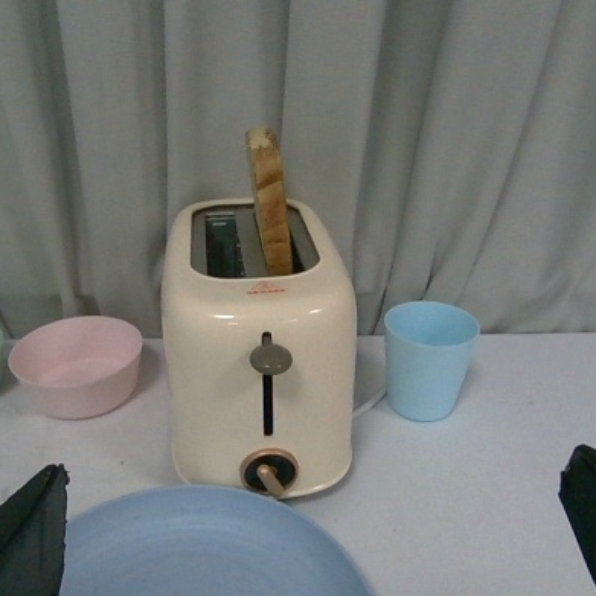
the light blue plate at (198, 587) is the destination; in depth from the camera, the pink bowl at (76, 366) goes closer
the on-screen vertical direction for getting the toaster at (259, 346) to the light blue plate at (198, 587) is down
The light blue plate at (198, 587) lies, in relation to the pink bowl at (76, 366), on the right side of it in the image.
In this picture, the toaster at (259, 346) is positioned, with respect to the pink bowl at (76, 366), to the right.
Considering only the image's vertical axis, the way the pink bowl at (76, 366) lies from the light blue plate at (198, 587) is up.
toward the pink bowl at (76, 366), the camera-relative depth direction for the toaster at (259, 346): farther
